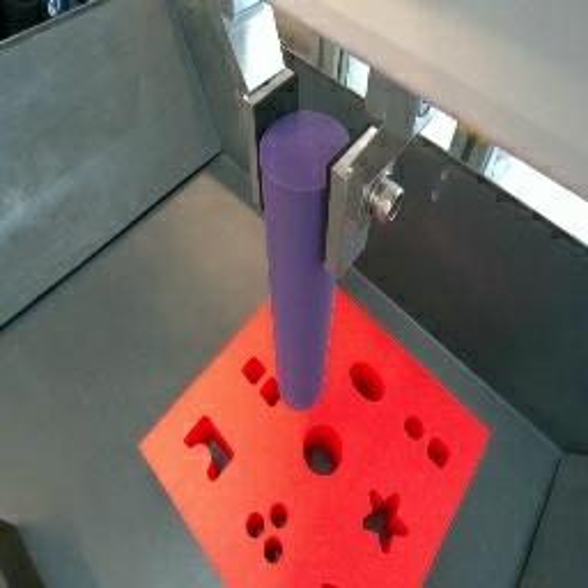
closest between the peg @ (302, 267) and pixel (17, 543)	The peg @ (302, 267).
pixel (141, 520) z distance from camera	33.6 cm.
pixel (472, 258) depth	34.0 cm.
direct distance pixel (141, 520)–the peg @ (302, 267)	29.3 cm.
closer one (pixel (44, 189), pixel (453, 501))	Pixel (453, 501).
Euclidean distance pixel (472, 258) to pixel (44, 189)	48.7 cm.
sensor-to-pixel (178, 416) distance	33.1 cm.
